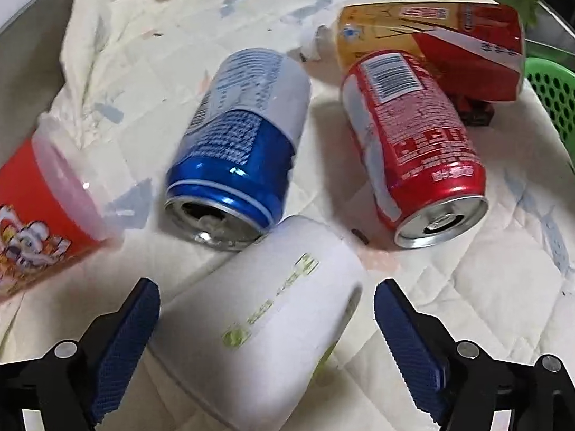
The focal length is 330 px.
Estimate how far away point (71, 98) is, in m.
0.24
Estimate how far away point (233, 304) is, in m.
0.11
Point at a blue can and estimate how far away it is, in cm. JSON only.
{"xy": [243, 151], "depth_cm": 14.8}
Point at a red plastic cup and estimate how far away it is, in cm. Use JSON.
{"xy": [21, 219], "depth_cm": 13.1}
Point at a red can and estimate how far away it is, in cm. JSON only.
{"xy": [413, 146], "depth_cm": 14.2}
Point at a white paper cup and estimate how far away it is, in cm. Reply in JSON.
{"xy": [264, 321], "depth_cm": 10.7}
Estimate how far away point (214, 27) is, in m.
0.33
